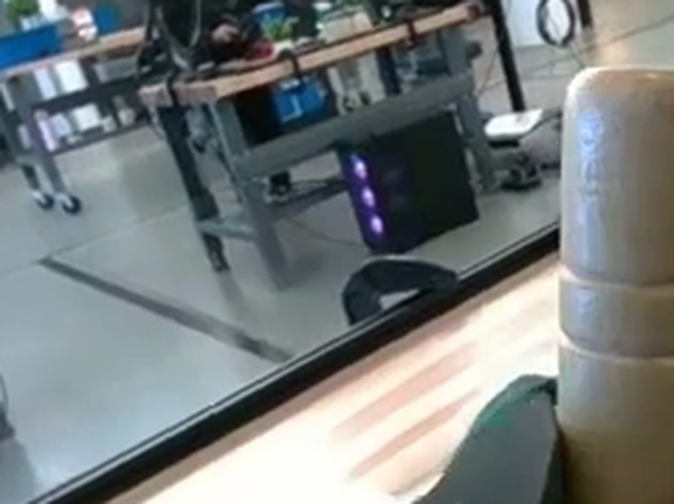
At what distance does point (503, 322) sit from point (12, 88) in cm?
542.5

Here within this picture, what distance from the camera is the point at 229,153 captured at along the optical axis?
371.2cm

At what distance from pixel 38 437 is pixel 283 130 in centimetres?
150.4

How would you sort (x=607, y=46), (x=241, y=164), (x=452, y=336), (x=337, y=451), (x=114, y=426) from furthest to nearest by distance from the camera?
(x=607, y=46)
(x=241, y=164)
(x=114, y=426)
(x=452, y=336)
(x=337, y=451)

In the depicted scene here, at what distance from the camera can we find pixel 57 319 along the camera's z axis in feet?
13.930

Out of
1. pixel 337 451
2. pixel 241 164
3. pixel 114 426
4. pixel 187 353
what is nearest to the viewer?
pixel 337 451

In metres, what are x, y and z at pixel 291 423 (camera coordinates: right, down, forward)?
(-0.028, 0.119, 0.648)

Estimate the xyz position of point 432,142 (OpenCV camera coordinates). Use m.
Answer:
(0.398, -0.447, 3.737)

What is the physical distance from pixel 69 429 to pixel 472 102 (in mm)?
2083

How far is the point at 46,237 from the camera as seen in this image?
5205 mm

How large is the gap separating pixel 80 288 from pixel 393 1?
200.2 centimetres

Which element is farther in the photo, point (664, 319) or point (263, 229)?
point (263, 229)

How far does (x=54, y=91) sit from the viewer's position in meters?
5.737

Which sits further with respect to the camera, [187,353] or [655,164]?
[187,353]

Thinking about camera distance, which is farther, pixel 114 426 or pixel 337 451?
pixel 114 426

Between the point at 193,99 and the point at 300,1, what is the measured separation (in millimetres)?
605

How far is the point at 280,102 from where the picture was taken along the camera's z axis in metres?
3.864

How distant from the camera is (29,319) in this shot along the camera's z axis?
4.358 metres

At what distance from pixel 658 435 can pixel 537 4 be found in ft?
17.271

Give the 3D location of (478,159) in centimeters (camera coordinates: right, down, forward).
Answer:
(63.5, -41.7, 407.0)

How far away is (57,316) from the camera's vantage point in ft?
14.077

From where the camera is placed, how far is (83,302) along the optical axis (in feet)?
14.357

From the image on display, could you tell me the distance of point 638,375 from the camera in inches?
3.50
